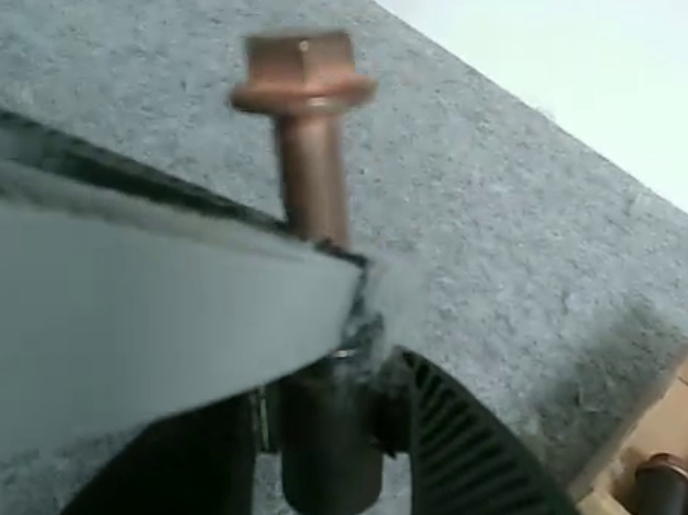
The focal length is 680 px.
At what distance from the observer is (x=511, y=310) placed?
0.998 feet

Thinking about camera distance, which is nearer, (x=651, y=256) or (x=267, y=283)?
(x=267, y=283)

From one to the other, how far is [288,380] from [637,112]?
384mm

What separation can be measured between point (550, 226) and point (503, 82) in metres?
0.152

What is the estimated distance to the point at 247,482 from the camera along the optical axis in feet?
0.320

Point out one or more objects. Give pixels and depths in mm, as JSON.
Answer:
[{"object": "black sleeve", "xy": [325, 449], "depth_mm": 115}]

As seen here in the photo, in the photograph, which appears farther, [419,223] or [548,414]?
[419,223]

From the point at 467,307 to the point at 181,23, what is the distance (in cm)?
23.5

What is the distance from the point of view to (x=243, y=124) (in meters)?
0.339

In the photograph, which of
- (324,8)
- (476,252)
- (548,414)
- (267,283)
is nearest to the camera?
(267,283)

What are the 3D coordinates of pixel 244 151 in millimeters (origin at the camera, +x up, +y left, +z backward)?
(51, 47, -324)

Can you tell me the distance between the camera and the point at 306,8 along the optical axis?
45.9 centimetres

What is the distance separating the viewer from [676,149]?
418 mm

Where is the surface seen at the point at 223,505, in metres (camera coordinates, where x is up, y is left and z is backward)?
(-0.031, 0.015, -0.088)

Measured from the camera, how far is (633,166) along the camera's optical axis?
43.8 cm

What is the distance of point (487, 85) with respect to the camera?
0.466m

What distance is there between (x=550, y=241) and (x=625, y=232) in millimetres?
62

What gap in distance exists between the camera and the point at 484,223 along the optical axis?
34.6 cm
